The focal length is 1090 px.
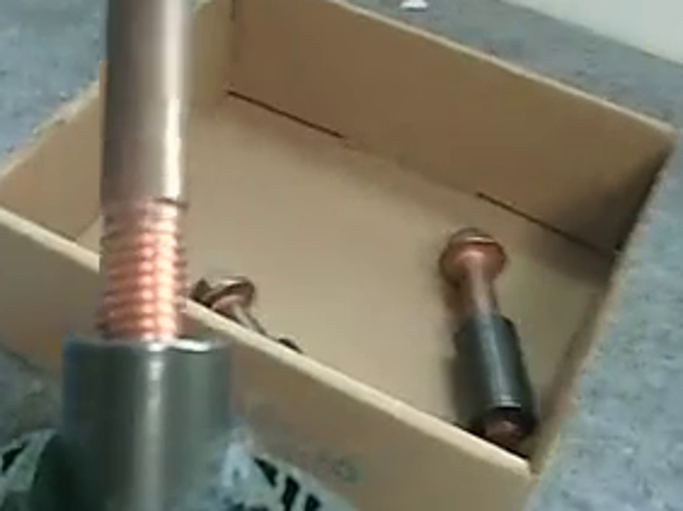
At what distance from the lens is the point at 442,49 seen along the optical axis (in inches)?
14.10

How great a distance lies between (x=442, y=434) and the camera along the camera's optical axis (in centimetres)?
24.3

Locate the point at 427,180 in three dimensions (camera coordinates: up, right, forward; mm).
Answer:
(26, 30, 388)

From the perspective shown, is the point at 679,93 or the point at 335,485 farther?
the point at 679,93

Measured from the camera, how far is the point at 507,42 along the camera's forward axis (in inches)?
18.60

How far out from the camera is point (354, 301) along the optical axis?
33.8cm

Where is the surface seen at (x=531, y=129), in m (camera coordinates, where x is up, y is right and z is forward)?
(0.040, 0.060, 0.361)

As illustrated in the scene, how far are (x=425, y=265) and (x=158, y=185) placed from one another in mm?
260

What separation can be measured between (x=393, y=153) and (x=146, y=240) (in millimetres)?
291

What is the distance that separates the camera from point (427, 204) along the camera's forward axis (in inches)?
14.88

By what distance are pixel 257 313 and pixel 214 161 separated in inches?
2.84

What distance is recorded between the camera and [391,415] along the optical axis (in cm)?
24.5

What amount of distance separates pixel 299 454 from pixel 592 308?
0.118m

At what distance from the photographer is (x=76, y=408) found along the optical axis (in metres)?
0.106

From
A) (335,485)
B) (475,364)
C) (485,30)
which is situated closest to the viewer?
(335,485)

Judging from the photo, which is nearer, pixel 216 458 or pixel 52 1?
pixel 216 458

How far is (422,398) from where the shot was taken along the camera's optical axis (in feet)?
1.033

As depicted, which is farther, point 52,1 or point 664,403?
point 52,1

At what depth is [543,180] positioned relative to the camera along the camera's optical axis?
14.54 inches

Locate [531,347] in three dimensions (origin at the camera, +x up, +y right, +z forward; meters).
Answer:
(-0.028, 0.056, 0.338)

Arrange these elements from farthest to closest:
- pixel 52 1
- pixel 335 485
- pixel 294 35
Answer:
pixel 52 1 > pixel 294 35 > pixel 335 485

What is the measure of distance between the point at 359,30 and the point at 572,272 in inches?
4.15
